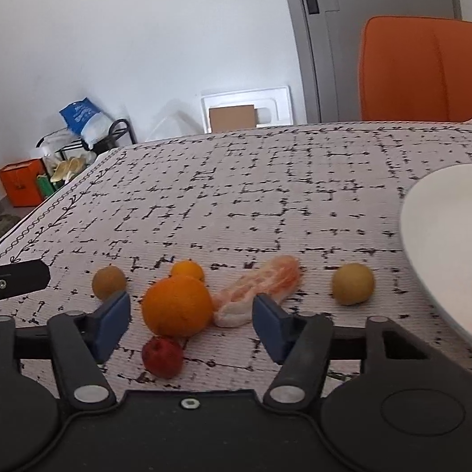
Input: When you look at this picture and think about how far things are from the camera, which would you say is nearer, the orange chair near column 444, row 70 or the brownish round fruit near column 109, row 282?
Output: brownish round fruit
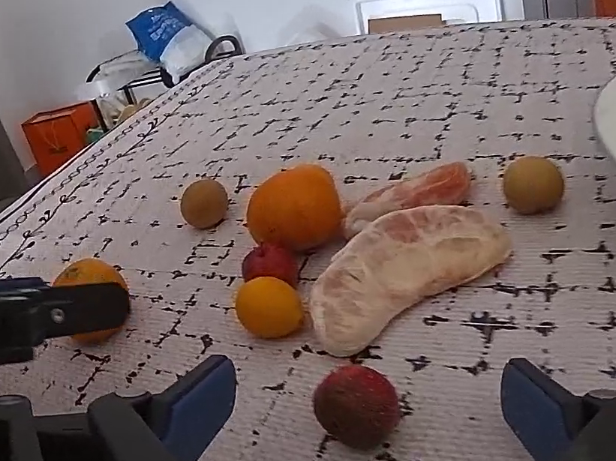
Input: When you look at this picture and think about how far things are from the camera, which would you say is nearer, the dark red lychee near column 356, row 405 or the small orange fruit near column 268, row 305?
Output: dark red lychee
